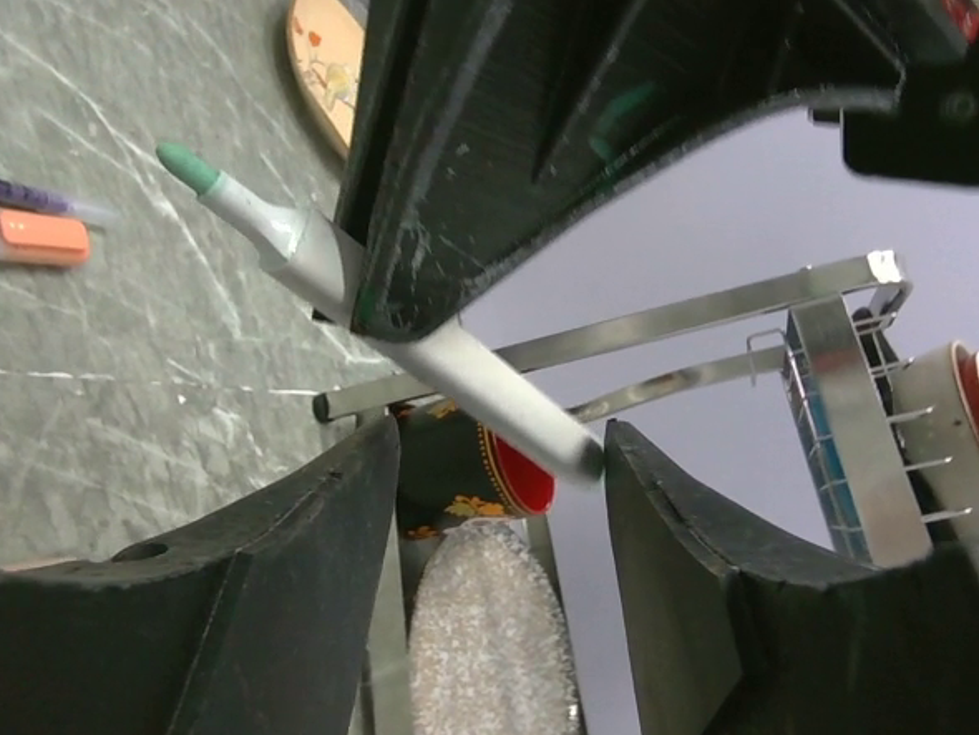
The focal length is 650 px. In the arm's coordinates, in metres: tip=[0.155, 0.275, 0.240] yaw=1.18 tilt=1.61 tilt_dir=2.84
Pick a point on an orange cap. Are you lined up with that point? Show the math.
Orange cap: at (45, 239)
Where the gripper would land if lowered straight down: (497, 432)
Error right in the image ≈ -0.039 m
Error up in the image ≈ 0.153 m
Image right, in the arm's axes = (cos(yaw), sin(yaw)) = (cos(1.18), sin(1.18)) = (0.381, 0.925)
Image up, in the arm's axes = (-sin(yaw), cos(yaw)) = (-0.925, 0.381)
Move = error right × image right + error up × image up = -0.039 × (0.381, 0.925) + 0.153 × (-0.925, 0.381) = (-0.156, 0.022) m
New position = tip + move = (0.155, 0.275) + (-0.156, 0.022) = (-0.001, 0.297) m
Length of the move = √((-0.156)² + 0.022²) = 0.158 m
Lined up (within 0.02 m)? 0.158 ≥ 0.02, so no
